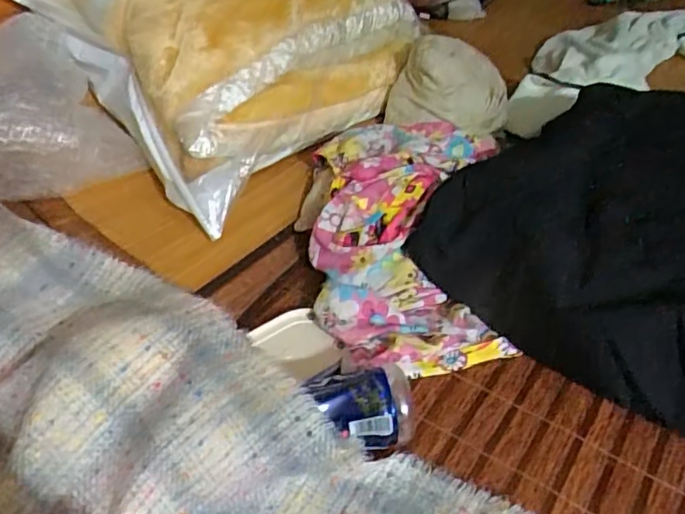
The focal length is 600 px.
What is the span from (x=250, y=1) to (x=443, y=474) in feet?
1.751

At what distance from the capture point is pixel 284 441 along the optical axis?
46.6 cm

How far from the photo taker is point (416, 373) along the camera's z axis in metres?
0.582

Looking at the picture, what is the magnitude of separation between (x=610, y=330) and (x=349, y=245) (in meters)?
0.263

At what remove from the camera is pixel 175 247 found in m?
0.643

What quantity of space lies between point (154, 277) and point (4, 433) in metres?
0.186

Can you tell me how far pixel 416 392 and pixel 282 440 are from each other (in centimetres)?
15.4

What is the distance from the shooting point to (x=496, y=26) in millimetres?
1124

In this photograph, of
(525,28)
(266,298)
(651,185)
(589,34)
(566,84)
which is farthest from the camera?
(525,28)

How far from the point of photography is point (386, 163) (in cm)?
64.2

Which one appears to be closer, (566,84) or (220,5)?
(220,5)

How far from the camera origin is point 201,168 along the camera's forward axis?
68.3 centimetres

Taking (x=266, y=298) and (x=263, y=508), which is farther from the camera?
(x=266, y=298)

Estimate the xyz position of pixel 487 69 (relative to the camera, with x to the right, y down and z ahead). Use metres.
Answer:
(0.187, -0.242, 0.777)

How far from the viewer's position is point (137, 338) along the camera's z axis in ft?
1.649

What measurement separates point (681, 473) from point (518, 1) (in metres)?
0.950

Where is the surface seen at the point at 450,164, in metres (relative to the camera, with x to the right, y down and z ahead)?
(0.116, -0.099, 0.650)

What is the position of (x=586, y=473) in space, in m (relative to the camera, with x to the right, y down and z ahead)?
(0.203, 0.180, 0.502)

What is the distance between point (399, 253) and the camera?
629mm

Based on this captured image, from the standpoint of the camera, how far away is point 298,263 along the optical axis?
2.223ft

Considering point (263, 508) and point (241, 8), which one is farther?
point (241, 8)

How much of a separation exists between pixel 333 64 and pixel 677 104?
15.08 inches

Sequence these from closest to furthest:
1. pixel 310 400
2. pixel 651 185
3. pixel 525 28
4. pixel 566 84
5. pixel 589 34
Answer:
pixel 310 400, pixel 651 185, pixel 566 84, pixel 589 34, pixel 525 28
